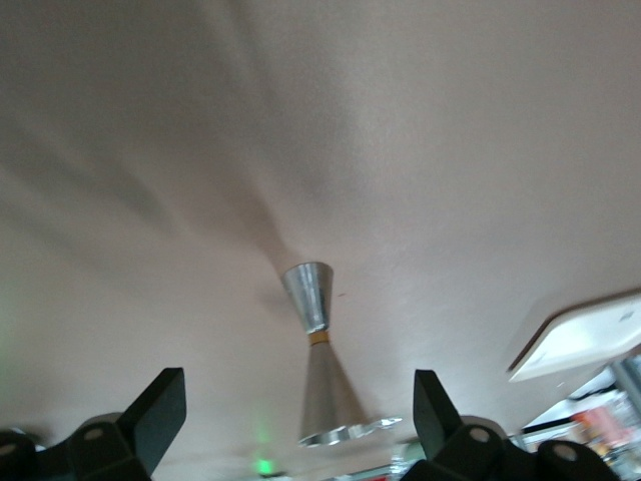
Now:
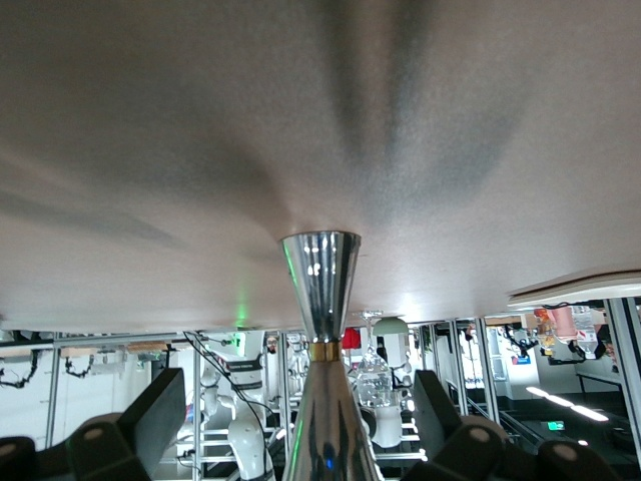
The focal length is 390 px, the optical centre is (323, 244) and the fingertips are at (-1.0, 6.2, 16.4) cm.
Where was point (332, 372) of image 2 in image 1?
[328, 351]
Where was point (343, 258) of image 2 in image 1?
[324, 279]
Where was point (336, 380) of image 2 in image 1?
[331, 358]
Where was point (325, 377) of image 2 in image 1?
[323, 359]
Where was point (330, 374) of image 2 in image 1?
[326, 354]
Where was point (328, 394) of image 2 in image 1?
[327, 376]
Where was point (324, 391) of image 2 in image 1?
[324, 375]
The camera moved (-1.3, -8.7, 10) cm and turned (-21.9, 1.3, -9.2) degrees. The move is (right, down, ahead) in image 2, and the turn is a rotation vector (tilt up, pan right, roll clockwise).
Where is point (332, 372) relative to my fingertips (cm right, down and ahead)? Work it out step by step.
In image 1: (328, 351)
Lens distortion: small
Corrected for the turn = (328, 351) rotated by (21.9, -1.3, 9.2) degrees = (314, 199)
Disparity in y = 199 − 372 = -173 px
Pixels from centre = 199 − 244 = -45 px
Depth = (focal length × move down − pixels from centre × move ahead) / disparity = (390 × (-8.7) − (-45) × 10) / (-173) = (-3393 − (-450)) / (-173) = -2943 / (-173) = 17.0 cm
Right of the camera = (x − centre x) × depth / focal length = (332 − 323) × 17.0 / 390 = 0.4 cm
Down from the camera = (y − centre y) × depth / focal length = (372 − 244) × 17.0 / 390 = 5.6 cm
From the fingertips = (right, down, depth) − fingertips = (0.4, 5.6, 17.0) − (-1.0, 6.2, 16.4) = (1.4, -0.6, 0.6) cm
Would the fingertips close on that exact spot? maybe
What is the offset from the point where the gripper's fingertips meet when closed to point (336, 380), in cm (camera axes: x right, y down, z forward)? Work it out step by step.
In image 1: (331, 358)
Lens distortion: small
Corrected for the turn = (331, 358) rotated by (21.9, -1.3, 9.2) degrees = (316, 205)
Disparity in y = 205 − 380 = -175 px
Pixels from centre = 205 − 244 = -39 px
Depth = (focal length × move down − pixels from centre × move ahead) / disparity = (390 × (-8.7) − (-39) × 10) / (-175) = (-3393 − (-390)) / (-175) = -3003 / (-175) = 17.2 cm
Right of the camera = (x − centre x) × depth / focal length = (336 − 323) × 17.2 / 390 = 0.6 cm
Down from the camera = (y − centre y) × depth / focal length = (380 − 244) × 17.2 / 390 = 6.0 cm
From the fingertips = (right, down, depth) − fingertips = (0.6, 6.0, 17.2) − (-1.0, 6.2, 16.4) = (1.6, -0.2, 0.8) cm
Would the fingertips close on that exact spot? maybe
